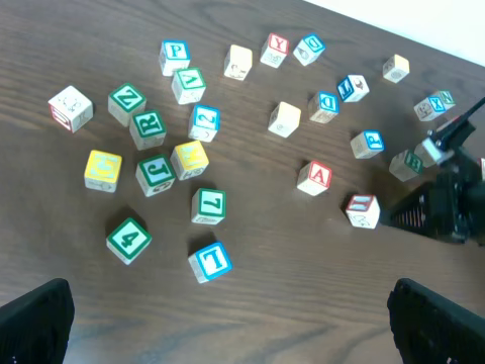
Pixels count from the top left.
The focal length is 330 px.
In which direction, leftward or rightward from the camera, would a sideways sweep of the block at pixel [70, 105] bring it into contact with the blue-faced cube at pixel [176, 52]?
rightward
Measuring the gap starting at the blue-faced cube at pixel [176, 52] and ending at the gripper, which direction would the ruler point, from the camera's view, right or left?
right
